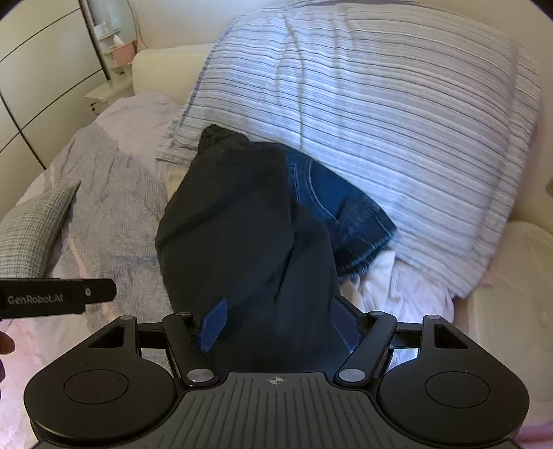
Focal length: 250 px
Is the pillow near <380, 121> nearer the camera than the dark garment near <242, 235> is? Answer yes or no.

no

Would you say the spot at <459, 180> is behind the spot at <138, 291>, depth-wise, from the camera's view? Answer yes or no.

no

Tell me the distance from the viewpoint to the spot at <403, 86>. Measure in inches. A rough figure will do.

approximately 13 inches

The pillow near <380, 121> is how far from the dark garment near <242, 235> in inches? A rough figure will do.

approximately 11 inches

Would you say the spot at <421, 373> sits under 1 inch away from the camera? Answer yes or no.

no

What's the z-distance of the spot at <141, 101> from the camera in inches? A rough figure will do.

approximately 31 inches

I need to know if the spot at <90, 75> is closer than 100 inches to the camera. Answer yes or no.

yes

